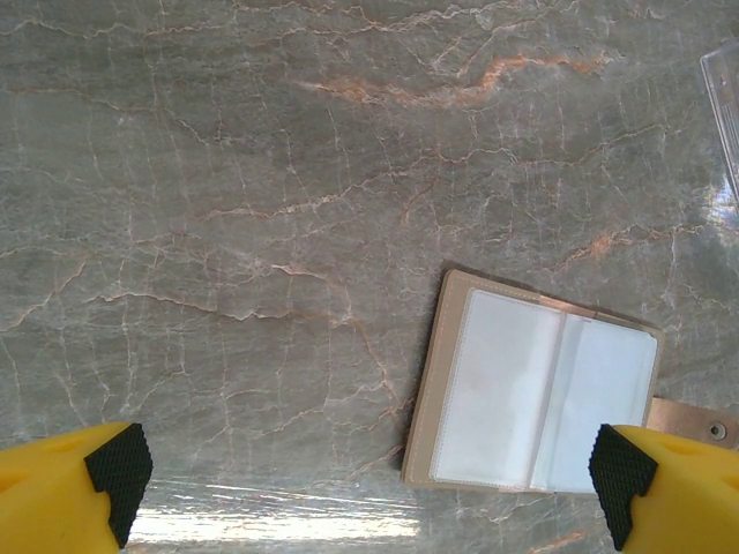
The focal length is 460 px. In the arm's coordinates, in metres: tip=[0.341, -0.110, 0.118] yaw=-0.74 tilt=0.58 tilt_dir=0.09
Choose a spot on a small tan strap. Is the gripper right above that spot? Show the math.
Small tan strap: at (714, 427)
Spot straight below the gripper: (269, 353)
Offset right in the picture: about 0.272 m
Offset up in the picture: about -0.068 m
Picture right, in the arm's axes = (cos(yaw), sin(yaw)) = (cos(-0.74), sin(-0.74)) = (0.738, -0.674)
Picture up, in the arm's axes = (-sin(yaw), cos(yaw)) = (0.674, 0.738)
Move = offset right * picture right + offset up * picture up = 0.272 * (0.738, -0.674) + (-0.068) * (0.674, 0.738) = (0.155, -0.234) m
Target = tip + move = (0.341, -0.110) + (0.155, -0.234) = (0.496, -0.344) m
Distance to move = sqrt(0.155^2 + (-0.234)^2) = 0.281 m
Lined up (within 0.02 m)? 0.281 >= 0.02, so no
